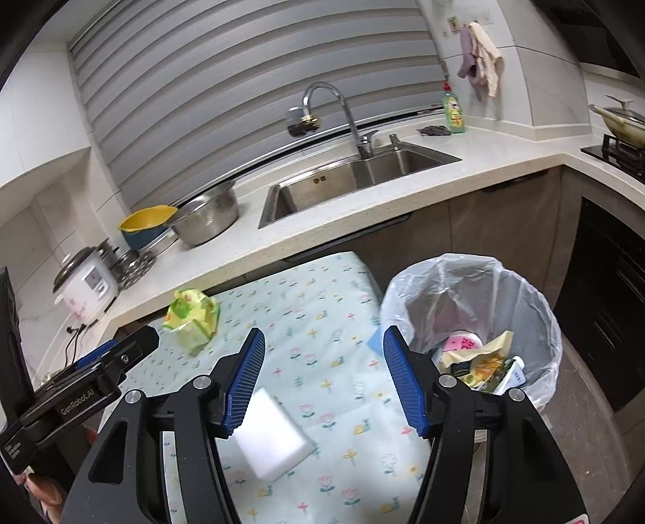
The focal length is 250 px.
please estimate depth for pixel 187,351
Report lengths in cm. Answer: 43.5
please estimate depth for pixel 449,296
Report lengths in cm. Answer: 36.8
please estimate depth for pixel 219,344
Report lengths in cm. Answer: 42.1
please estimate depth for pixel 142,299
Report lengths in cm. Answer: 56.9
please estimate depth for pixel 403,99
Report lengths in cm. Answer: 87.6
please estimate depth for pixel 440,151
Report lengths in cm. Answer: 66.1
